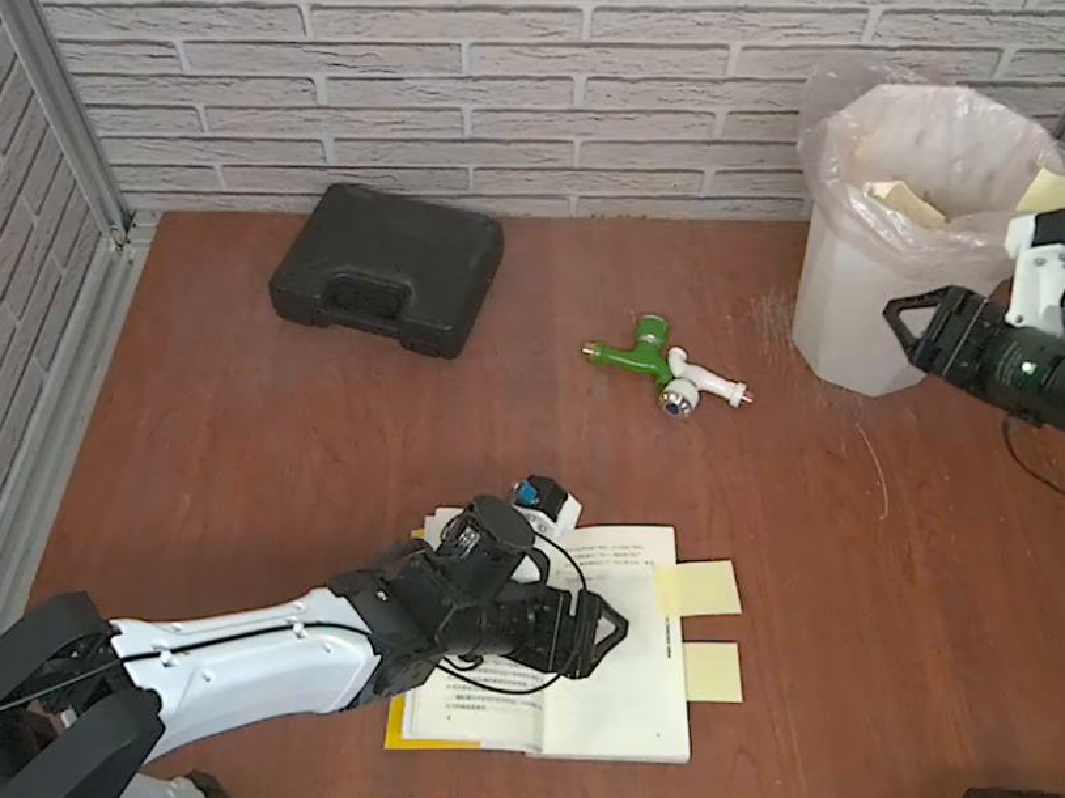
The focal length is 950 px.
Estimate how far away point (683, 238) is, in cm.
122.0
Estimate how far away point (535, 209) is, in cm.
126.3
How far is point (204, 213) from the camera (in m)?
1.254
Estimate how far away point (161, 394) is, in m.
1.060
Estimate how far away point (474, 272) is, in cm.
109.8
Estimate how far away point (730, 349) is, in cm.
110.9
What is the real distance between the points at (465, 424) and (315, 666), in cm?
48.4
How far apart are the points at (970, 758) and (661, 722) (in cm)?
27.4
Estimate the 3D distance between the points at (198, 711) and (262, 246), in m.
0.815
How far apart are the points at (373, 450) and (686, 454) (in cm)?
33.6
